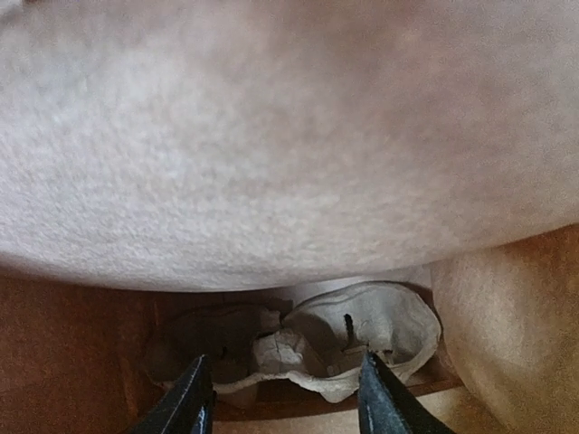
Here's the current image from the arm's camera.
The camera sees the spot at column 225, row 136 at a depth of 2.0in.
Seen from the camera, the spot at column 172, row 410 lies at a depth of 2.4in.
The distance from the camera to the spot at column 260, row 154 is 2.1in.
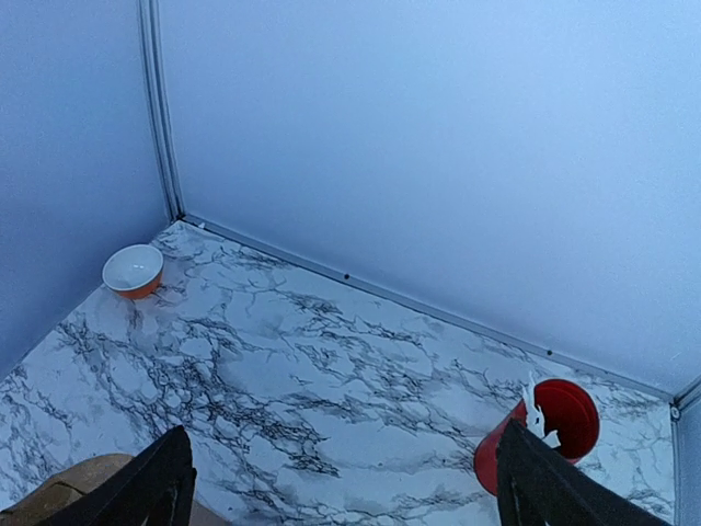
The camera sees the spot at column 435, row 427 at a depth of 19.1in.
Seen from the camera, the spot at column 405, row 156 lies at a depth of 21.1in.
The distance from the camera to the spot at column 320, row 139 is 22.9in.
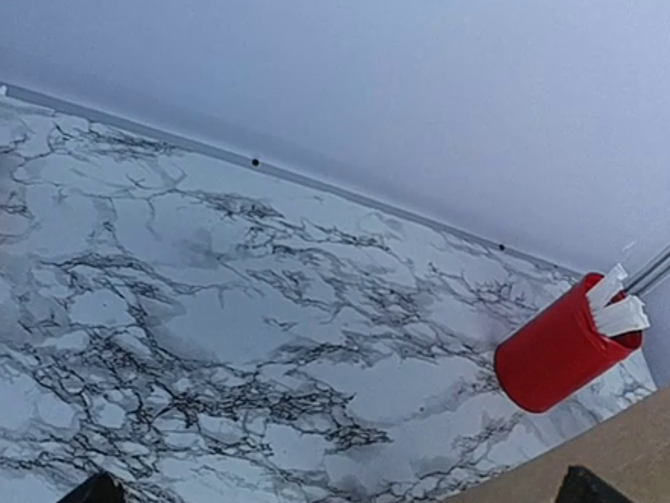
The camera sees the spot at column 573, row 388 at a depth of 20.9in.
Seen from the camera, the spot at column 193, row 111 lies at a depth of 23.5in.
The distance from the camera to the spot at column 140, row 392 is 15.2in.
